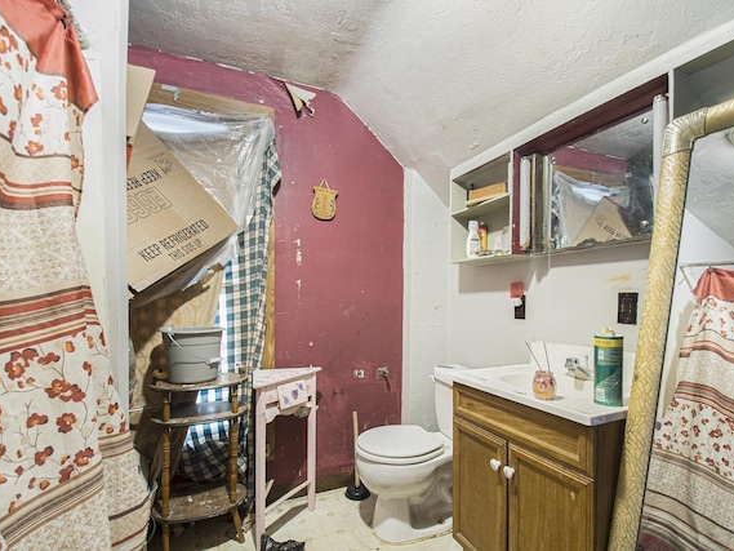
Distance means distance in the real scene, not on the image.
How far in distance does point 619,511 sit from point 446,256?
1.72 metres

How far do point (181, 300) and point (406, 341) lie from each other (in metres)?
1.35

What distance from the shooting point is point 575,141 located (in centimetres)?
154

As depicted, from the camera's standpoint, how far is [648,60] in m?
1.21

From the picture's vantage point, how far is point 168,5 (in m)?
1.68

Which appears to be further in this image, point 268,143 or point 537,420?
point 268,143

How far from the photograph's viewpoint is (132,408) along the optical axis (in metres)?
1.79

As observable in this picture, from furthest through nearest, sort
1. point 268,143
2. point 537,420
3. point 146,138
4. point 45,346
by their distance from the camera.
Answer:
point 268,143 → point 146,138 → point 537,420 → point 45,346

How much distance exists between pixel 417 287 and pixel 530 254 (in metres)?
0.88

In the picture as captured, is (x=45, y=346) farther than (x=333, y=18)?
No

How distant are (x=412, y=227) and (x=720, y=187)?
5.31 ft

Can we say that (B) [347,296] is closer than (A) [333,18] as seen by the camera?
No

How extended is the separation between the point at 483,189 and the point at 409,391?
1.35 metres

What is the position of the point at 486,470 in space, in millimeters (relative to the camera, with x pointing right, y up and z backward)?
(476, -769, -1452)

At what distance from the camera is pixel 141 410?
1.81 m

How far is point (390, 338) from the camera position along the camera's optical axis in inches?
96.0

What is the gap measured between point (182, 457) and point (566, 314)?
1.97 m

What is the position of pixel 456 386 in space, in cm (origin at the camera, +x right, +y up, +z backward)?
(40, -50, -166)

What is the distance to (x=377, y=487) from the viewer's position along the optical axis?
1.71 metres

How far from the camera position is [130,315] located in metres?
1.82

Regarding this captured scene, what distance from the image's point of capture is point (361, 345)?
2.36 meters

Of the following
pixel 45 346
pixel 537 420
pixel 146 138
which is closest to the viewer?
pixel 45 346

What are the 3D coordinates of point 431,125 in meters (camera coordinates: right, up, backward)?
(0.36, 0.82, -2.03)
